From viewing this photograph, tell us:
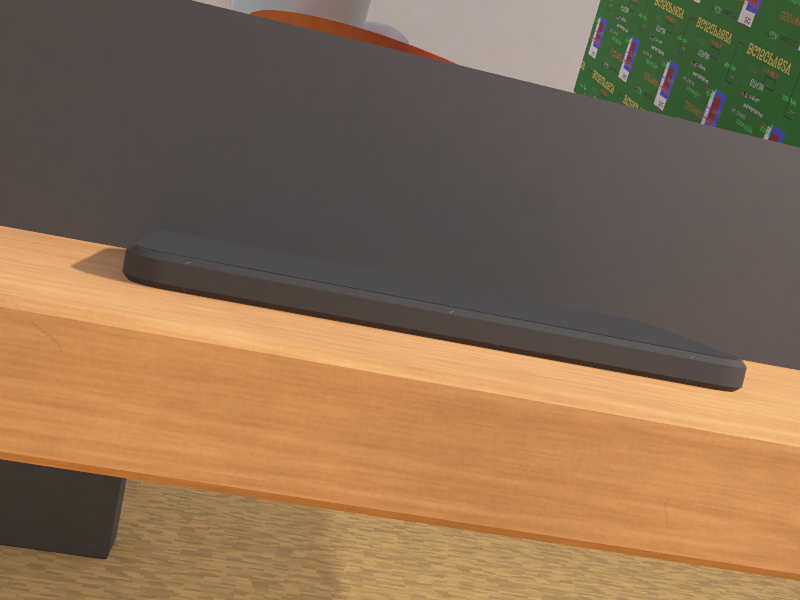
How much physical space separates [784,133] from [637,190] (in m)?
0.12

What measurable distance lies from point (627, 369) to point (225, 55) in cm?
14.9

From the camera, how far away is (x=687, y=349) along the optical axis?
24.2cm

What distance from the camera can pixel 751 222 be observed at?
1.099 ft

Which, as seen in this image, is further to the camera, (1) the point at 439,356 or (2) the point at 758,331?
(2) the point at 758,331

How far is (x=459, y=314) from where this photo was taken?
0.23 metres

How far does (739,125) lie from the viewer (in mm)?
441

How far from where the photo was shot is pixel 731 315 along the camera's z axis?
0.34m

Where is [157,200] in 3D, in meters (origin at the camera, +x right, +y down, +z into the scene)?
(-0.072, -0.030, 0.292)

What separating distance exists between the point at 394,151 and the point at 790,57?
202mm

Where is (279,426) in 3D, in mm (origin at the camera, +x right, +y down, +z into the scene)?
(-22, 23, 179)

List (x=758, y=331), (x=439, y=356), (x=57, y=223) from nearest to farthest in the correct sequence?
(x=439, y=356) < (x=57, y=223) < (x=758, y=331)

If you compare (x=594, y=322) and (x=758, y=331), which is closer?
(x=594, y=322)

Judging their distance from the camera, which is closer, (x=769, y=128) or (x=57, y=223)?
(x=57, y=223)

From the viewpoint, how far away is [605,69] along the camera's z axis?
0.59m

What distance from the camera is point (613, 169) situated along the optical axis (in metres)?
0.32

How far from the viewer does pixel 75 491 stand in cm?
188.5

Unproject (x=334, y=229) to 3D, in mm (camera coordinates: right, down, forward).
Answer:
(-20, -22, 305)

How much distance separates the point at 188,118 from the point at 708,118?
277 mm

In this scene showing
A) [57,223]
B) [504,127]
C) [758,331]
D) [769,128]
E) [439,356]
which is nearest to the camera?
[439,356]

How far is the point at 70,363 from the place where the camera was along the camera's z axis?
17.2 cm

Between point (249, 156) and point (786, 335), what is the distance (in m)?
0.20

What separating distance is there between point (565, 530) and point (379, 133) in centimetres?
15.4
